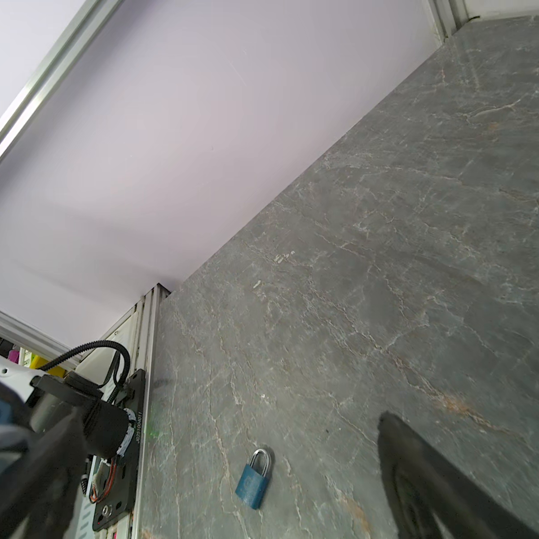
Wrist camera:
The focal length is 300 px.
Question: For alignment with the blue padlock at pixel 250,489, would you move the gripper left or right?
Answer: right

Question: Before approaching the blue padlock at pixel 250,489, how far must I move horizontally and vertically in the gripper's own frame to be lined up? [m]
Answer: right 0.020 meters and down 0.205 meters

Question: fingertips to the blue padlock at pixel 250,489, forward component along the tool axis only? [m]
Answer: about 0.093 meters

